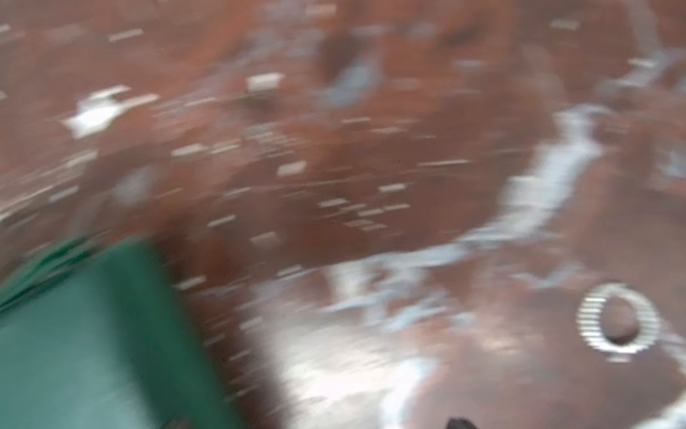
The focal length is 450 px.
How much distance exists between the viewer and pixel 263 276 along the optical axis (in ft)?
0.46

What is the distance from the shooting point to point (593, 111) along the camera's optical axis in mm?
131

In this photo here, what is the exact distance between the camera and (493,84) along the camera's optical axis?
5.09 inches

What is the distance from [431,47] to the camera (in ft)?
0.42

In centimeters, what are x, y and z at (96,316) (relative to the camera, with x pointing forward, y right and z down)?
(10.1, -5.6, 2.1)

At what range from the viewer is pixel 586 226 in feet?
0.45

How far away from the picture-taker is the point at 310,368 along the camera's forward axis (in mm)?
144

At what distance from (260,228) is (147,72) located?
0.05 metres

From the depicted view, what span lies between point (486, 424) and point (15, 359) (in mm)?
132

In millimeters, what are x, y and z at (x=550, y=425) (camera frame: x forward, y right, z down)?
(149, 63, 60)

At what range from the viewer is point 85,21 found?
124mm

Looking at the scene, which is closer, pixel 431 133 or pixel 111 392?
pixel 111 392

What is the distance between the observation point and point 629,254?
13.9 cm

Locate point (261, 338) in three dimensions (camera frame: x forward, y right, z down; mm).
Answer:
(142, -26, 36)

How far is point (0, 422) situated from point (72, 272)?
0.125 feet

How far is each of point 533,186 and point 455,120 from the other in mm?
29

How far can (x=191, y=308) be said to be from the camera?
140 mm

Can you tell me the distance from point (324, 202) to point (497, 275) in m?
0.06

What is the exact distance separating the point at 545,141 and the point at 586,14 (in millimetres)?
34

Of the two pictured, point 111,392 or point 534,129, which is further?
point 534,129
